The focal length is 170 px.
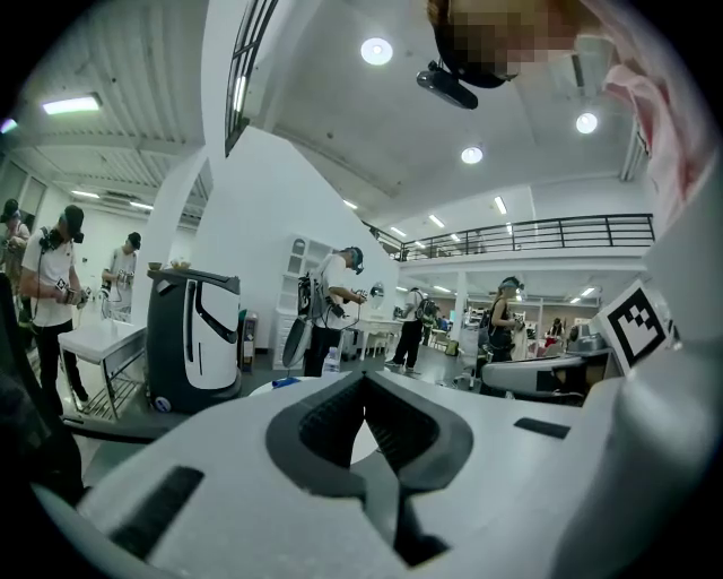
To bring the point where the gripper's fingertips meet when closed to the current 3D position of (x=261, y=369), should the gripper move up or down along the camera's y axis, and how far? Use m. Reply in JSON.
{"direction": "down", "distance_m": 0.932}

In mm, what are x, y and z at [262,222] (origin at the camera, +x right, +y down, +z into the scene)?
(-1438, -963, 2213)

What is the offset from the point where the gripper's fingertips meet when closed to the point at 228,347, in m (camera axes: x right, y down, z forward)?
(-0.966, 0.386, 0.908)

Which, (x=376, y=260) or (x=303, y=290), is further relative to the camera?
(x=376, y=260)

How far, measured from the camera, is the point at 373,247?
11.554 feet

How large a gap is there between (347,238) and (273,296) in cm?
166.4

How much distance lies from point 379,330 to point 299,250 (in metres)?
2.01

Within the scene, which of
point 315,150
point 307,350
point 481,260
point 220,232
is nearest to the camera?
point 307,350

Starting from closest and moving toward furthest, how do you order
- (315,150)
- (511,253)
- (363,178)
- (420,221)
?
1. (511,253)
2. (315,150)
3. (363,178)
4. (420,221)

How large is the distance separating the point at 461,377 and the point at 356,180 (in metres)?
7.16

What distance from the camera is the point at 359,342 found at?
2.91 meters

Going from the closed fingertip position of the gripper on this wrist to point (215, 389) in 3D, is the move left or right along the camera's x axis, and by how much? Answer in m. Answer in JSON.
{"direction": "left", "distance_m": 1.041}

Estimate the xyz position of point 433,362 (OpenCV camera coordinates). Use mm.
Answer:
(1600, 1649, 3390)

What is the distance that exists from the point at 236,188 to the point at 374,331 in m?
3.29

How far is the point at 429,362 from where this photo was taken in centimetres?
339.6

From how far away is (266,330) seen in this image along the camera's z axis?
226.5 centimetres

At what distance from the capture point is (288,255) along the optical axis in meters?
2.29

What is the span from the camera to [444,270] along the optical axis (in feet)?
16.29

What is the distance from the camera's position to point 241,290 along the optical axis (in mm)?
2069

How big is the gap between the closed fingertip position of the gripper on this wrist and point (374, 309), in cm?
347.6

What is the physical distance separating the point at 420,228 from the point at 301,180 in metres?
6.85

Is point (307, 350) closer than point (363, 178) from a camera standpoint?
Yes

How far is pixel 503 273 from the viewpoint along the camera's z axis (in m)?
3.68

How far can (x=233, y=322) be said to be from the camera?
109.0cm

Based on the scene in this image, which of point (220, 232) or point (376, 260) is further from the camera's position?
point (376, 260)

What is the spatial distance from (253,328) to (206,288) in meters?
0.88

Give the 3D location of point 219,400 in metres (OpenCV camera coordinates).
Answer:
(-1.014, 0.819, 0.876)
